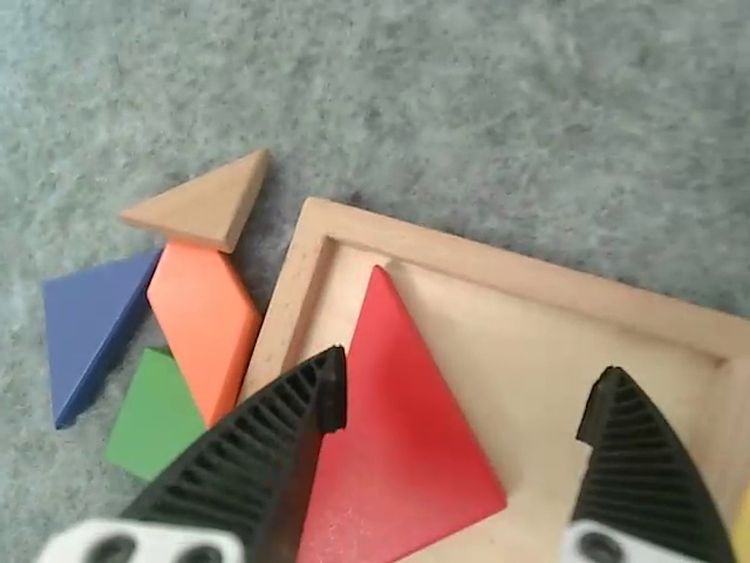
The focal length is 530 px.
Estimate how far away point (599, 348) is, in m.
0.15
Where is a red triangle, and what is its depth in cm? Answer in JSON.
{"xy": [404, 477], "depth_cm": 15.7}
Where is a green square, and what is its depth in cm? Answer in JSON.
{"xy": [159, 421], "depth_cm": 18.1}
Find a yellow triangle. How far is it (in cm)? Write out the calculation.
Location: (204, 211)
Edge pixels: (192, 179), (224, 251)
Size in pixels = √((224 - 192)² + (251 - 179)²) = 79 px
Actual size ≈ 2.7 cm
Distance = focal length · actual size / size in pixels = 530 · 2.7 / 79 = 18.1 cm
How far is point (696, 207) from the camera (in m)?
0.15
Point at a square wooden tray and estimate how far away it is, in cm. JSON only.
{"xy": [522, 331], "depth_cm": 15.6}
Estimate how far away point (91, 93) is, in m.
0.23
